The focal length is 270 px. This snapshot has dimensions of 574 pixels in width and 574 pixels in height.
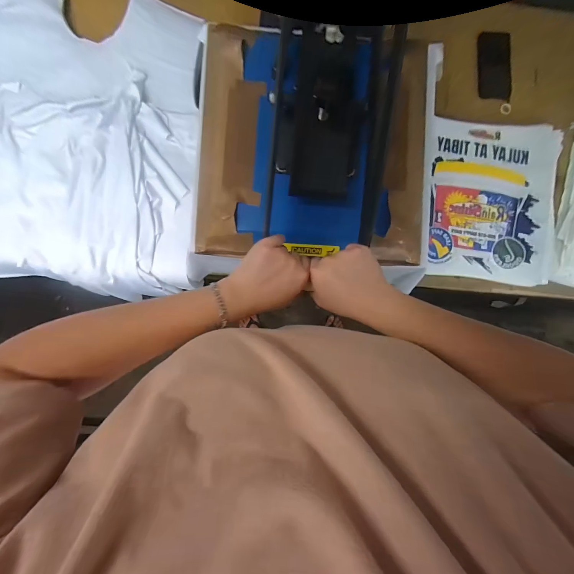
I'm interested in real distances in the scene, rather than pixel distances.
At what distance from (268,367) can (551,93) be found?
3.113 feet

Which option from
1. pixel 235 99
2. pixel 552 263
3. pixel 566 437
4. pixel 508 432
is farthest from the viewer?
pixel 552 263

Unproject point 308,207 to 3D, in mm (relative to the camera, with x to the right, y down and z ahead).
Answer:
(36, -130, 447)

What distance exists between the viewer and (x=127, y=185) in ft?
1.876

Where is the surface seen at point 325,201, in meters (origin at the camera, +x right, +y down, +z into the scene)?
(0.061, -0.137, 0.434)

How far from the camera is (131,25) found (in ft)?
2.021

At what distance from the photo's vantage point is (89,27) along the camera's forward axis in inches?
24.97

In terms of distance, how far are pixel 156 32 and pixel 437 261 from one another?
83.0cm

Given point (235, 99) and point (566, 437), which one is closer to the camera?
point (566, 437)

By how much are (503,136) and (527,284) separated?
34.9cm

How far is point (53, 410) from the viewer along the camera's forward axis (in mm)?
197

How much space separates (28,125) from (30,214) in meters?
0.205

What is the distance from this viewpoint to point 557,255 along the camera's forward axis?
638 millimetres

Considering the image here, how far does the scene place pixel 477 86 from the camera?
0.659m

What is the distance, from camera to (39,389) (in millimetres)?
203

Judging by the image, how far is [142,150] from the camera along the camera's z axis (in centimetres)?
58.3

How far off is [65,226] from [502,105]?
1037mm

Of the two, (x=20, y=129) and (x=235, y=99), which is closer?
(x=235, y=99)

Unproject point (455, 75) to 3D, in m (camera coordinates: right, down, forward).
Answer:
(0.402, -0.504, 0.649)

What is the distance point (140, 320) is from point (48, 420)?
12.8cm

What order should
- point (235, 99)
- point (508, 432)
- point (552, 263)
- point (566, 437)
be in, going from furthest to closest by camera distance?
point (552, 263), point (235, 99), point (566, 437), point (508, 432)

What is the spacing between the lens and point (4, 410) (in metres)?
0.181

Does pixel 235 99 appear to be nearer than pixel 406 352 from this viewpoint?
No
